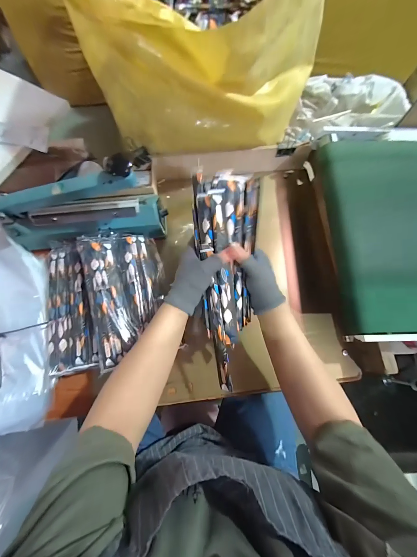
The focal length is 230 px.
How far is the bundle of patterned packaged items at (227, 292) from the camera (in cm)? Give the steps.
Edges: (226, 173), (226, 392)
Actual size ≈ 35.0 cm
Apparent size = 392 − 173 = 219 px
Depth = focal length × actual size ÷ apparent size = 230 × 35.0 ÷ 219 = 36.8 cm
